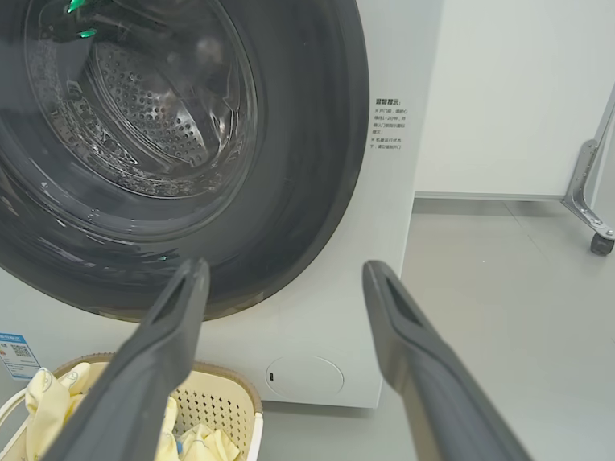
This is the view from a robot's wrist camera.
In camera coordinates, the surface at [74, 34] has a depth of 328mm.
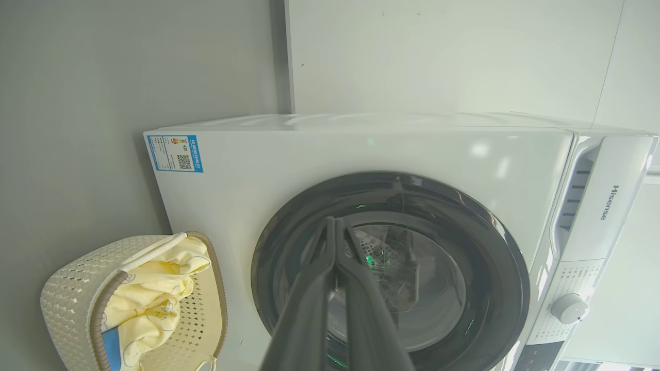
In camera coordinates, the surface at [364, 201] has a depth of 285mm.
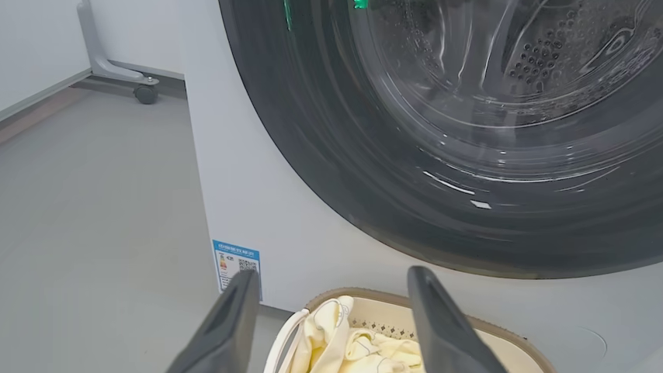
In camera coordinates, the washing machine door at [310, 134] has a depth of 273mm.
